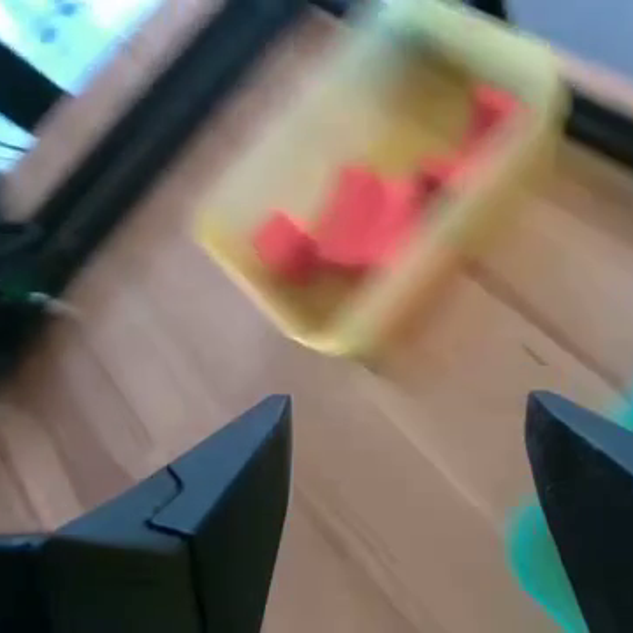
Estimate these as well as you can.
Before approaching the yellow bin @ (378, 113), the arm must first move 0 millimetres to the left and 51 millimetres up.
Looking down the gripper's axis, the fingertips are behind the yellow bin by 303 millimetres.
